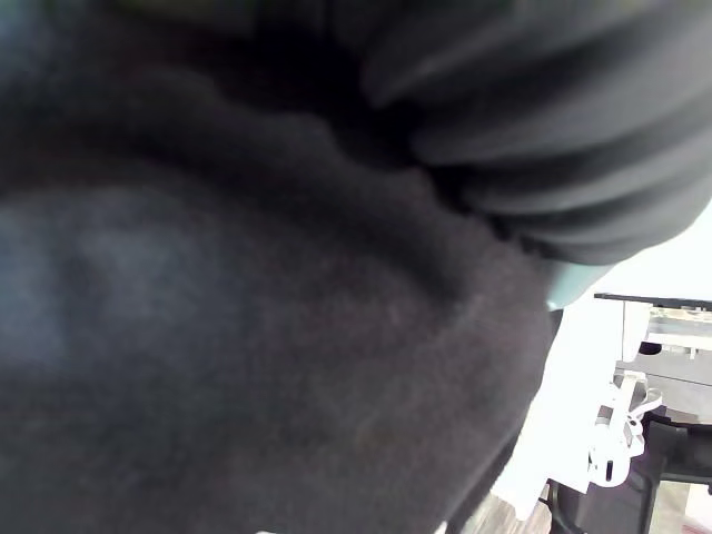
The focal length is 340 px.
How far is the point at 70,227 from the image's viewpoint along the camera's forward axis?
6.0 centimetres

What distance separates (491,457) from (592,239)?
5.6 cm

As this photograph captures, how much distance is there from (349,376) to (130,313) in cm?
4.3

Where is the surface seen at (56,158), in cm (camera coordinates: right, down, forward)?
(-5.6, -2.2, 6.1)

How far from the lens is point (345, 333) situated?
0.232 ft

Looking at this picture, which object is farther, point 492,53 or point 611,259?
point 611,259

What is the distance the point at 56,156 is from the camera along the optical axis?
61 millimetres

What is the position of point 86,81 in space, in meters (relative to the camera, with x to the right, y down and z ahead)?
(-0.051, -0.036, 0.061)

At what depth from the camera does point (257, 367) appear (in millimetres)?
66

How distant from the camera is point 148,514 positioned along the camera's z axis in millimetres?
57

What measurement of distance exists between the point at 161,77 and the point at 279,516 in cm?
8.7

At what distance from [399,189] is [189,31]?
0.157 feet

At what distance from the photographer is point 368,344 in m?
0.072

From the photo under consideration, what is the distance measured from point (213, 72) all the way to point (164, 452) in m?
0.071

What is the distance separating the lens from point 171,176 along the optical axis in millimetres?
65

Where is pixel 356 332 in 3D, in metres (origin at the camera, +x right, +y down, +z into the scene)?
(-0.002, 0.012, 0.071)

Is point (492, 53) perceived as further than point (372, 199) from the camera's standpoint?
No

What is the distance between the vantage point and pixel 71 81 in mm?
61

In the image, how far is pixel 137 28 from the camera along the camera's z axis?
2.33 inches

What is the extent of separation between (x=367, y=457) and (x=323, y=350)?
0.026 meters
